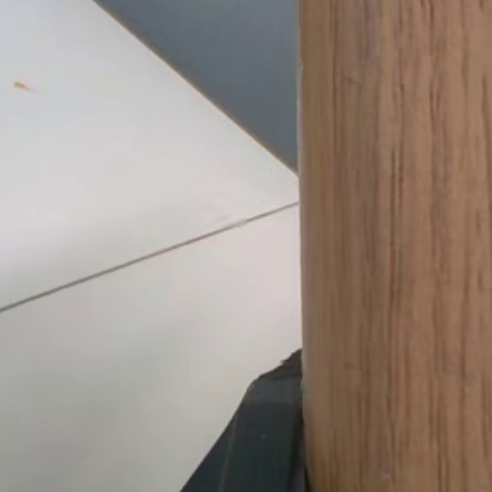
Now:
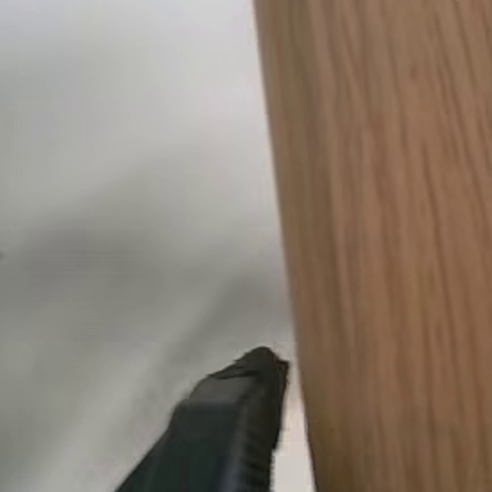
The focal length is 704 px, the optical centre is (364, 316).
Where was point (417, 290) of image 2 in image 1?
moved
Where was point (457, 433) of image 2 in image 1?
moved
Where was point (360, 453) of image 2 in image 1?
moved
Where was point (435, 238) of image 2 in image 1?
moved
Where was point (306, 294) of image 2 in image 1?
moved
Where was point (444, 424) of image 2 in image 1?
moved
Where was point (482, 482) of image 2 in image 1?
moved
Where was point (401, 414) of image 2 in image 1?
moved
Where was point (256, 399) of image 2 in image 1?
on the gripper
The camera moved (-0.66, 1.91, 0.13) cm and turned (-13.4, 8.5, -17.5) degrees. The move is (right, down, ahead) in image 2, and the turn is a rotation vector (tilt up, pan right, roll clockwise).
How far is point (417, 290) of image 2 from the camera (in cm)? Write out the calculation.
Same point in image 1: it moved, so can't triangulate
Estimated depth ≈ 8.0 cm
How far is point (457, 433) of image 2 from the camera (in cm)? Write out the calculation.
Same point in image 1: it moved, so can't triangulate
Estimated depth ≈ 7.6 cm
